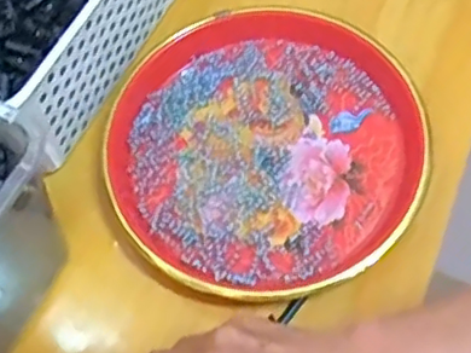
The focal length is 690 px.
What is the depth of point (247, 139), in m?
0.47
